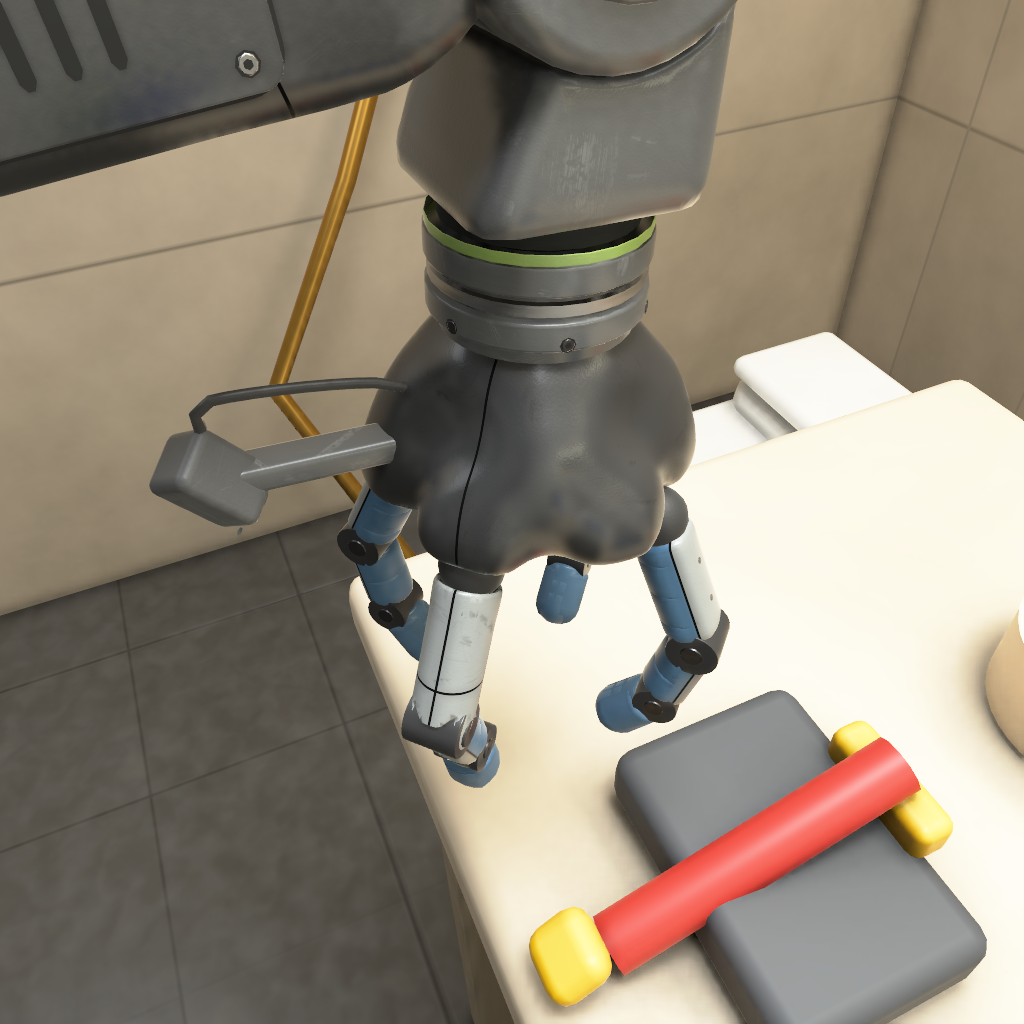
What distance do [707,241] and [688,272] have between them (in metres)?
0.07

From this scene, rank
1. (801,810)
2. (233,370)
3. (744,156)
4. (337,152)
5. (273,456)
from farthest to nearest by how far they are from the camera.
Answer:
(744,156), (233,370), (337,152), (801,810), (273,456)

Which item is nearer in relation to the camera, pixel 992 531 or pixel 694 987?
pixel 694 987

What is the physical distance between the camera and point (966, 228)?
1.62 metres

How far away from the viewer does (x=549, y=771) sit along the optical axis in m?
0.44

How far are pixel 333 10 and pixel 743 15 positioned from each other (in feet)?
5.04

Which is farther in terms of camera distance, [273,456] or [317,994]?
[317,994]

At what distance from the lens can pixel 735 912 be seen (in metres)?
0.36

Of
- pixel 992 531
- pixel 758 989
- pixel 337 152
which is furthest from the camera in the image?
pixel 337 152

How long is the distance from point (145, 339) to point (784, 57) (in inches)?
46.06

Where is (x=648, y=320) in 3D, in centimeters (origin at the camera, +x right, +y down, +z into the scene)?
(27.4, -38.5, 177.1)

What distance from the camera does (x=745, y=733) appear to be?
415 millimetres

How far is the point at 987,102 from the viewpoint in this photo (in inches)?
59.18

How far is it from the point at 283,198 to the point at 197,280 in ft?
0.60

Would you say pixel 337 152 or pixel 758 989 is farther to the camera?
pixel 337 152

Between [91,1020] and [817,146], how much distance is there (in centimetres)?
181.6

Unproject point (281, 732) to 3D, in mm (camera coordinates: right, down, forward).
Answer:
(-364, 348, 1392)

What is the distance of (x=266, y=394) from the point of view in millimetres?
225

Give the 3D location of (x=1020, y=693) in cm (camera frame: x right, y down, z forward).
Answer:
(24.8, 8.8, 43.0)

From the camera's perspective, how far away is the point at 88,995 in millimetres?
1119

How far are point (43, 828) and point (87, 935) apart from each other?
192 millimetres

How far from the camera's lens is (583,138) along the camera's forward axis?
0.593 ft

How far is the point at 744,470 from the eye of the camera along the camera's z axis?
604 millimetres
